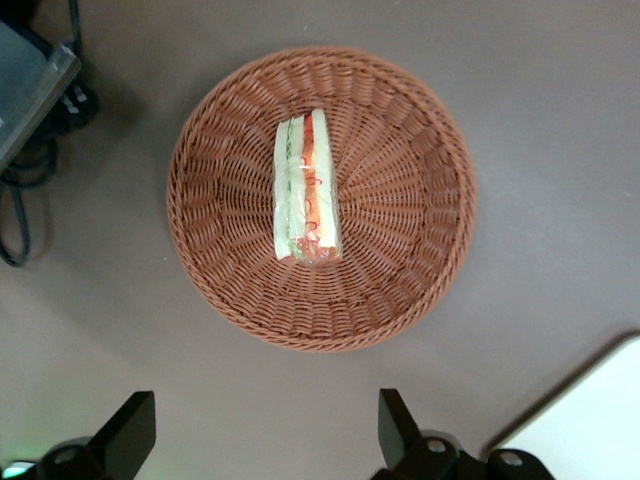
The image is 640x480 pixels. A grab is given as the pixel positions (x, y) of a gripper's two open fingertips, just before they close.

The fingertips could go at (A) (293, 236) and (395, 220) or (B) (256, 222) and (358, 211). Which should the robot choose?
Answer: B

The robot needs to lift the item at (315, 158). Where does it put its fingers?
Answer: [[255, 225], [359, 208]]

